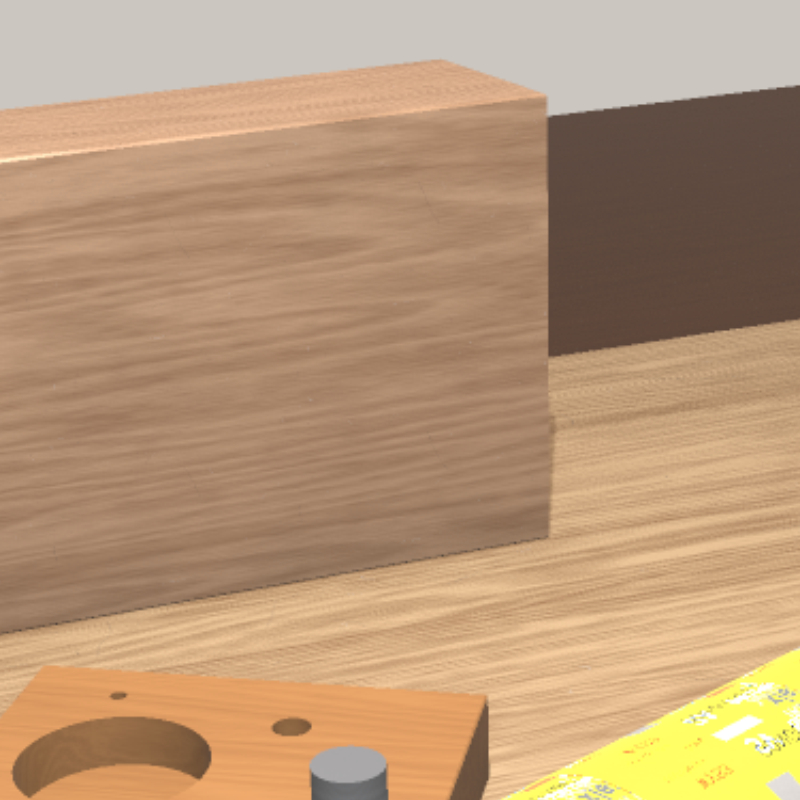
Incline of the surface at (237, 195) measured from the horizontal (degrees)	90 degrees
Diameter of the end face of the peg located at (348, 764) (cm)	1.7cm
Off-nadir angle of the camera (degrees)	72 degrees
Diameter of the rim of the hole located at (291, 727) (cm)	1.0cm
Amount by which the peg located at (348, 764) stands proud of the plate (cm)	1.3cm
